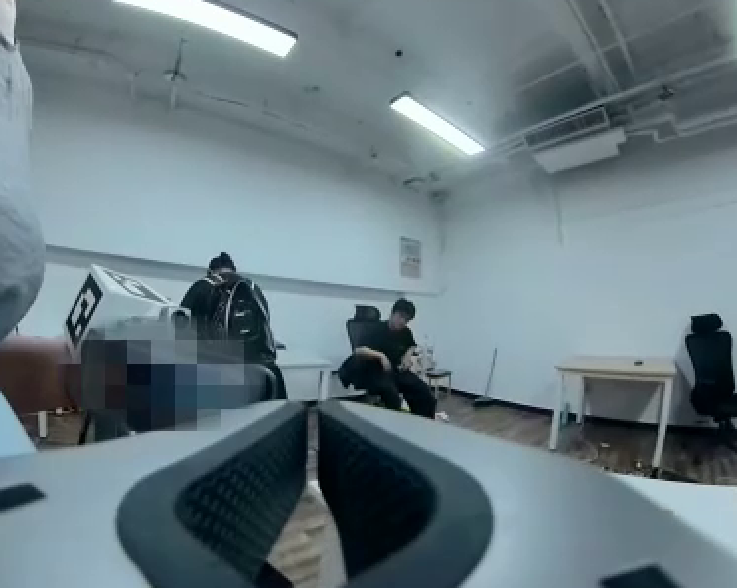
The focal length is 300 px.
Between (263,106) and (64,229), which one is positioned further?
(263,106)

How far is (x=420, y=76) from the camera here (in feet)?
8.33

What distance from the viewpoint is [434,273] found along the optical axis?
4.80 m

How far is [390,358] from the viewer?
2957 millimetres

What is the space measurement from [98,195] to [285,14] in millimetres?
2359

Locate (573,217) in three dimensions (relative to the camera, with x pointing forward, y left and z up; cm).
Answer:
(336.3, -252.9, 85.0)

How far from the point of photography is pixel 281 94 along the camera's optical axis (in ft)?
8.63

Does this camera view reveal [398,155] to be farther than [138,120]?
Yes

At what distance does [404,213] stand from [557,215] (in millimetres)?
2060

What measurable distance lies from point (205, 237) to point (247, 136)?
1.26 metres

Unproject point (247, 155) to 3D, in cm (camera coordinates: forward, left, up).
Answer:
(287.9, 130.0, 151.3)

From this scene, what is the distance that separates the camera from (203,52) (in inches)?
75.34

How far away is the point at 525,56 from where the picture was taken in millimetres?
2237

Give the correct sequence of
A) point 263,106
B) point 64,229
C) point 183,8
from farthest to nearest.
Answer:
point 263,106 > point 64,229 > point 183,8

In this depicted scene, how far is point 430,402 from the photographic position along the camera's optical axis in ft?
9.33

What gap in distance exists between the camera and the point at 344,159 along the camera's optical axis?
3.68m

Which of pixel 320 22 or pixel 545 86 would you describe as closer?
pixel 320 22

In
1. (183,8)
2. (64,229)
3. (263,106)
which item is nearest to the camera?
(183,8)

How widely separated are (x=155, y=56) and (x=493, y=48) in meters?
3.17

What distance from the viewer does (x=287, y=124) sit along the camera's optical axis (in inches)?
116.06

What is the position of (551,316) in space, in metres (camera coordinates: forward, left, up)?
(3.590, -2.264, -0.320)

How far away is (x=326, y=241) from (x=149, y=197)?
2.05m

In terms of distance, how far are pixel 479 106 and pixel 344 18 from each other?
1.83 meters
